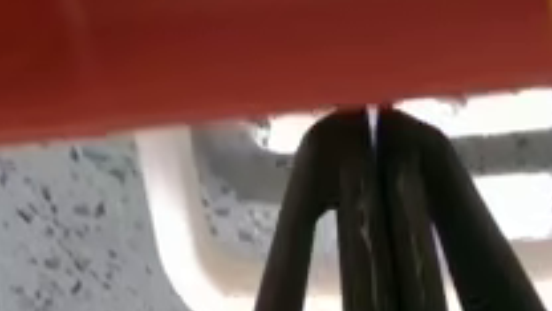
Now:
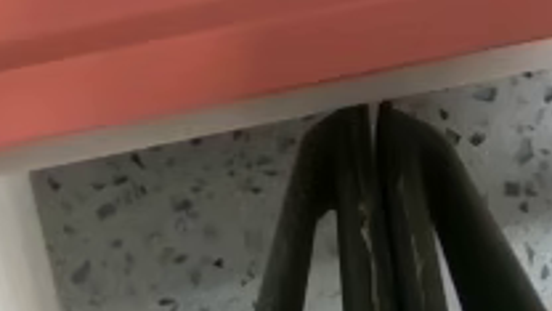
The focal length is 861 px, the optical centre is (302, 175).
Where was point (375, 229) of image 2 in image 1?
on the gripper
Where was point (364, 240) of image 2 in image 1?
on the gripper
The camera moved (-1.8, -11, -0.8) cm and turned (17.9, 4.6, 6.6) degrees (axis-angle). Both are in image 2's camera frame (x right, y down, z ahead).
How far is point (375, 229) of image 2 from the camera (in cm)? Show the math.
Match in image 1: it moves with the camera, so can't triangulate
Depth ≈ 9.9 cm
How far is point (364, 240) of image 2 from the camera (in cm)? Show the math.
Match in image 1: it moves with the camera, so can't triangulate
Depth ≈ 9.7 cm
